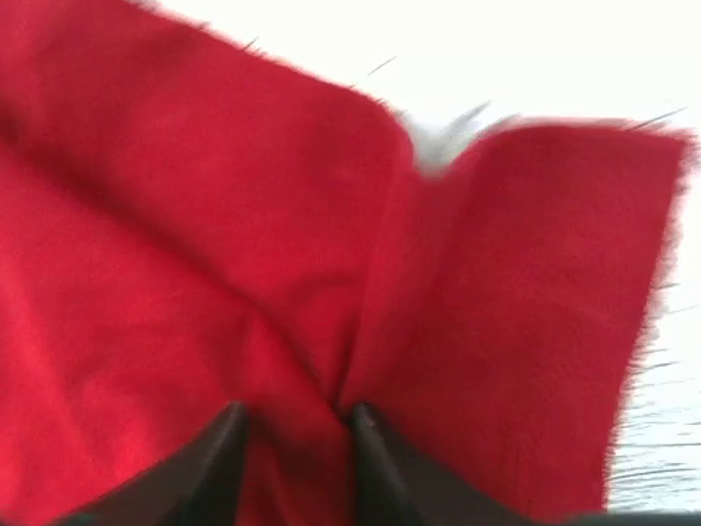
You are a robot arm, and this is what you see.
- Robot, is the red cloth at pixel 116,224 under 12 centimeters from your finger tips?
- yes
